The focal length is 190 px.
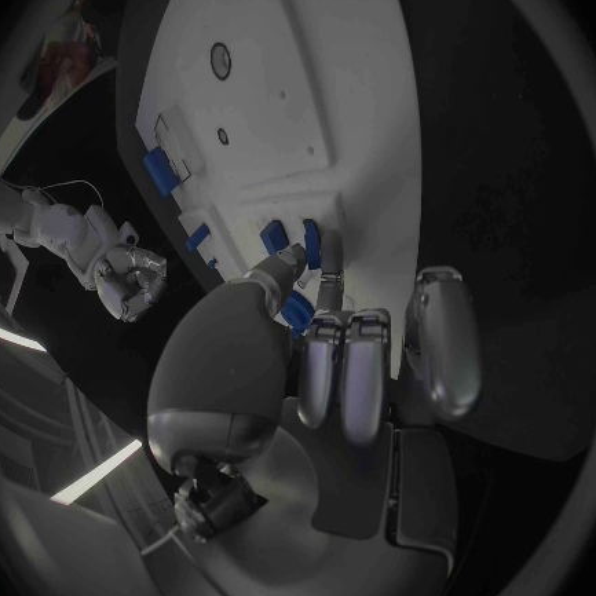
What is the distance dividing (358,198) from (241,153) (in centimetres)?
9.3

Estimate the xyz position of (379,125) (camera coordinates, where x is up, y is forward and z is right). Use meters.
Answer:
(0.069, 0.073, 0.041)

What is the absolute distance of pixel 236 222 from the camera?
0.21 m

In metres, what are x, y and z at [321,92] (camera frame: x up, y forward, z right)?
(0.088, 0.076, 0.013)

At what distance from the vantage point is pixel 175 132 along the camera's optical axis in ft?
0.45

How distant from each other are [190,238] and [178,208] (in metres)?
0.16

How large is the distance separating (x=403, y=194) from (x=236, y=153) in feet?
0.41

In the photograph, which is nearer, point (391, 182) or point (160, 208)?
point (391, 182)

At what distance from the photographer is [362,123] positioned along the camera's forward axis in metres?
0.08

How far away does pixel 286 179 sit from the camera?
129 mm

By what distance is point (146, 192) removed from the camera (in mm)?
404

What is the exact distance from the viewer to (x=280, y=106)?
0.08 metres

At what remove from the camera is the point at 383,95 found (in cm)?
6.2

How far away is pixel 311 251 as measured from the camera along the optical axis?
12.8 centimetres

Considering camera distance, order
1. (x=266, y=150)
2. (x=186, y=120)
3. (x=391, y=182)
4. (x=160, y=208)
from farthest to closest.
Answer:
(x=160, y=208)
(x=186, y=120)
(x=266, y=150)
(x=391, y=182)

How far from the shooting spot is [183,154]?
0.15 meters

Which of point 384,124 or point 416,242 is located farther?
point 416,242

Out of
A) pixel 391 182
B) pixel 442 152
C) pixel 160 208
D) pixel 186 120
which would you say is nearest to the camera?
pixel 442 152

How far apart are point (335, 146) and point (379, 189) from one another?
32 mm

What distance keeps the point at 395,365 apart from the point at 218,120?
26.6 cm

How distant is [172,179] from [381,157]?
0.895 ft

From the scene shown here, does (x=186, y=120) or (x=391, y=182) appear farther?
(x=186, y=120)

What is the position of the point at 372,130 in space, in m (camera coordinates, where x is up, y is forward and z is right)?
(0.069, 0.076, 0.039)
